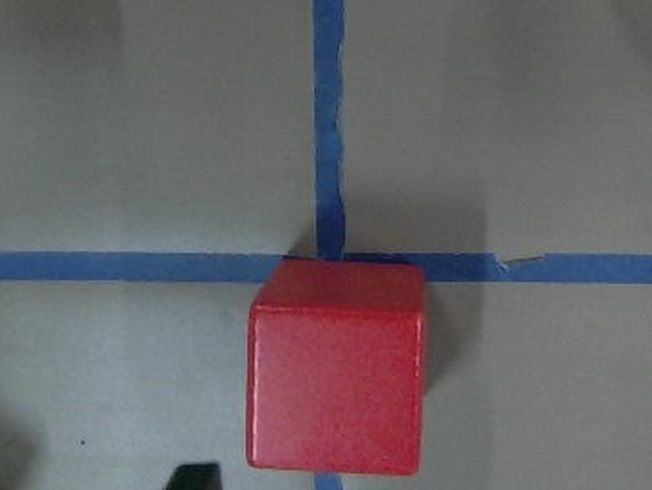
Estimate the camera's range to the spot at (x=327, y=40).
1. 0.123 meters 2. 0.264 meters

2. 0.264 meters

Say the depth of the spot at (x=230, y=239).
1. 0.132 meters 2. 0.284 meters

2. 0.284 meters

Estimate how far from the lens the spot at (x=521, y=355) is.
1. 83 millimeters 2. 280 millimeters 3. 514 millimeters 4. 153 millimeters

2. 280 millimeters

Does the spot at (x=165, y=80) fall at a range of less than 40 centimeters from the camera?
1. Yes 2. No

1. Yes

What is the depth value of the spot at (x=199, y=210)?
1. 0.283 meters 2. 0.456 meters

1. 0.283 meters

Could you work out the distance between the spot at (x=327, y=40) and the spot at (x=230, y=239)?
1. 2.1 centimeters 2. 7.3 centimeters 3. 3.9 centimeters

2. 7.3 centimeters

